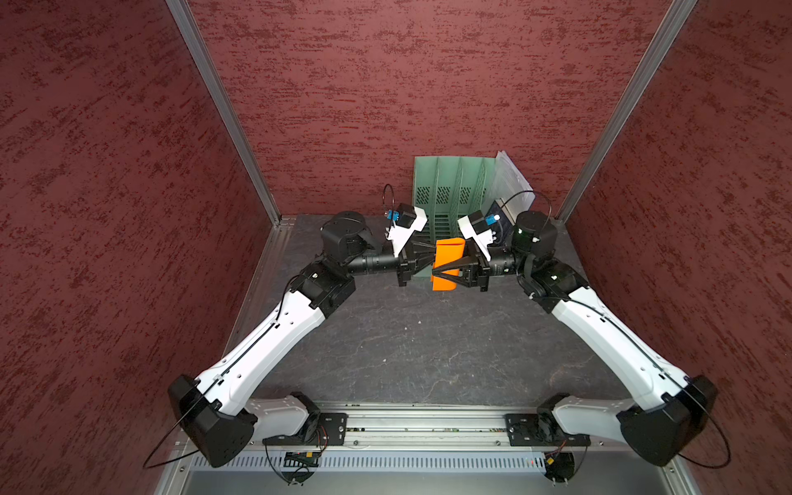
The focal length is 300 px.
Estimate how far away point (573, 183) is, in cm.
113.4
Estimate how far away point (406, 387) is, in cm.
82.2
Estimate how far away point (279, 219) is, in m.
1.255
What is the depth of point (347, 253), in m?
0.493
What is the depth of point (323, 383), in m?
0.829
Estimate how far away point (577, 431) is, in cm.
60.2
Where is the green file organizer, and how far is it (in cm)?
(451, 188), 114.8 cm
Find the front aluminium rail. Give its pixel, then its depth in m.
(373, 428), 0.770 m
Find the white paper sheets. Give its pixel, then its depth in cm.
(510, 187), 98.5 cm
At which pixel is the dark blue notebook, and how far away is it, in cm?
(494, 210), 104.1 cm
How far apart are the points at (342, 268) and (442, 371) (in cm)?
51.9
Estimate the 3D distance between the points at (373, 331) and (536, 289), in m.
0.558
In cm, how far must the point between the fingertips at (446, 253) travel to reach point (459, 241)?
3.6
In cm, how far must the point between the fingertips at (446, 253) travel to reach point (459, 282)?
6.3
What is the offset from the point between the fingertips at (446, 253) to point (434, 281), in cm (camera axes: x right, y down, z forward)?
-2.2, 5.8, 2.3
